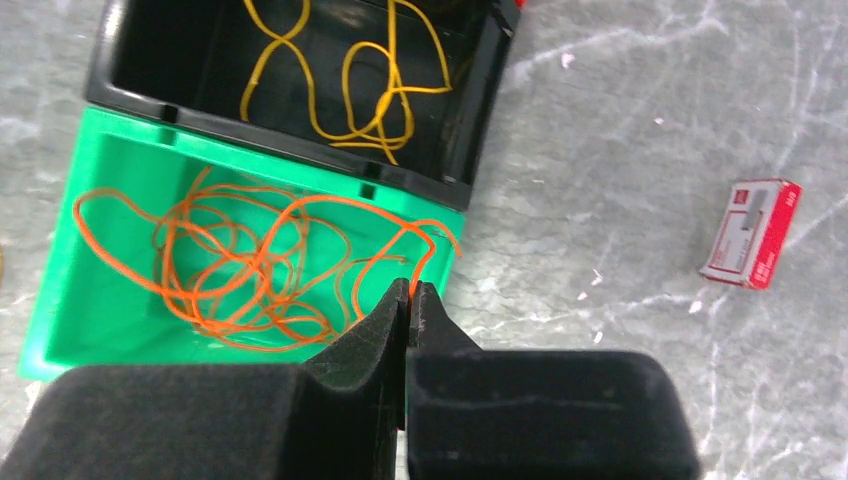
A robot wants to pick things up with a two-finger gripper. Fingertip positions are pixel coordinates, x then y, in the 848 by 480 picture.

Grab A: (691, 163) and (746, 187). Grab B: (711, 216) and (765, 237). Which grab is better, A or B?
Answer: B

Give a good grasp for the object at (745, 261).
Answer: [[725, 293], [748, 170]]

